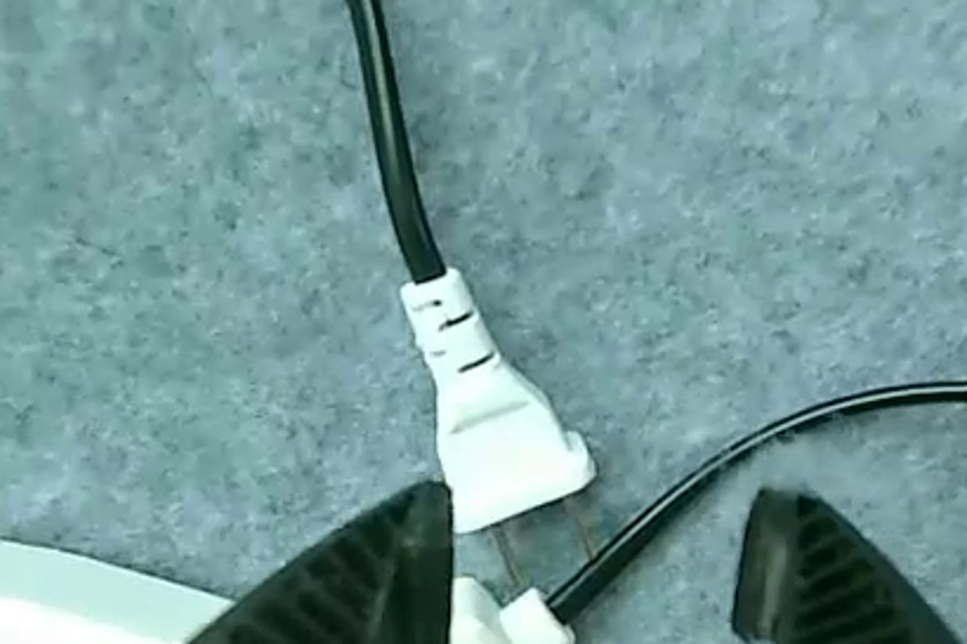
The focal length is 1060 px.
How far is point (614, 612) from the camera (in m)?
0.183
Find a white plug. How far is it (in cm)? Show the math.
Position in the image: (508, 456)
Edges: (446, 273), (529, 509)
Span in the image = sqrt((529 - 446)^2 + (509 - 273)^2) = 250 px
Physical span ≈ 4.0 cm
Distance from the camera = focal length * physical span / span in the image = 1060 * 4.0 / 250 = 17.0 cm
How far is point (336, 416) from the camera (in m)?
0.172
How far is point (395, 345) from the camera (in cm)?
17.1
